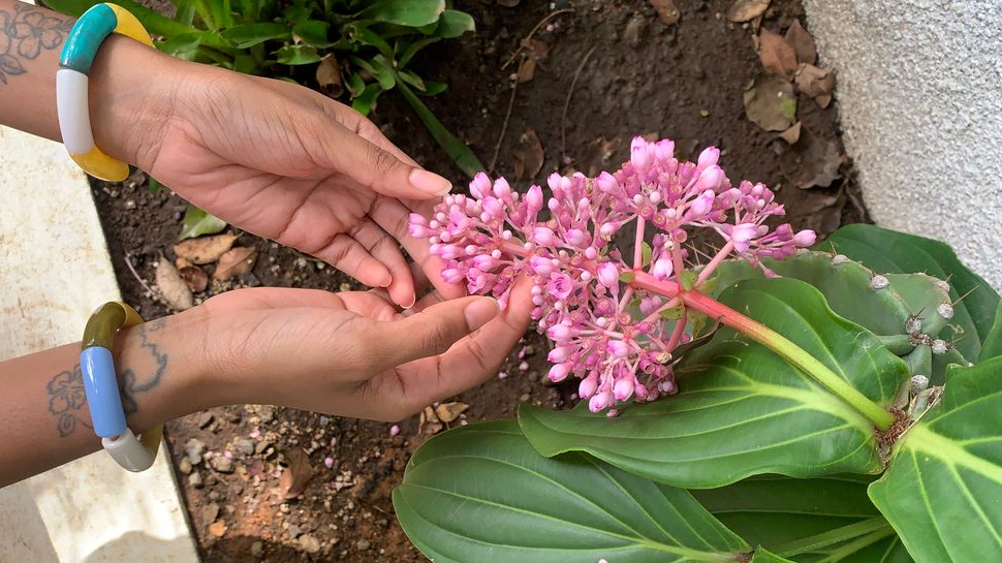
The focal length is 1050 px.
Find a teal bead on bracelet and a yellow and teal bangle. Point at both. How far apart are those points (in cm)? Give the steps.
Teal bead on bracelet: at (87, 37), depth ≈ 50.8 cm
Yellow and teal bangle: at (80, 84), depth ≈ 50.9 cm
Difference in the image plane ≈ 2.3 cm
Depth difference = 50.9 − 50.8 = 0.1 cm
Total distance = √(difference in the image plane² + depth difference²) = √(2.3² + 0.1²) = 2.3 cm
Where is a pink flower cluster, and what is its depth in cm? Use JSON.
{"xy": [597, 269], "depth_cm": 40.3}
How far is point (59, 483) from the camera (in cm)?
70.9
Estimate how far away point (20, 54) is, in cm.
52.3
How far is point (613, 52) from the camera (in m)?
0.730
